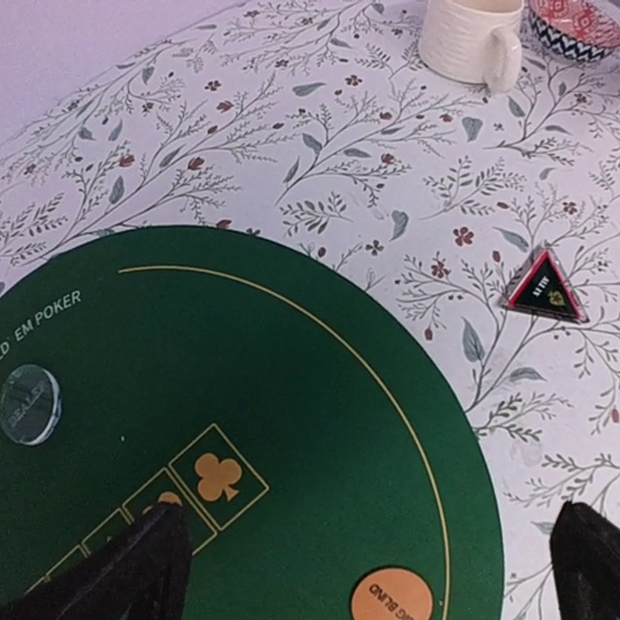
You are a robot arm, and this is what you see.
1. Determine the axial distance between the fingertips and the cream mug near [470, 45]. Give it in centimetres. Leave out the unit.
36.3
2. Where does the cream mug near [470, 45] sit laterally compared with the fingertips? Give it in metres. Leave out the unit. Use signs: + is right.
0.091
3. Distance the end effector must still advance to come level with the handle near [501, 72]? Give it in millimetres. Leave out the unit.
348
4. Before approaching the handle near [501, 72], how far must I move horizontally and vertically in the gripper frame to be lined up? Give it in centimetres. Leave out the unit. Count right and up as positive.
11.8, 12.8
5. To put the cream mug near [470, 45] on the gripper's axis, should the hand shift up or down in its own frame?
up
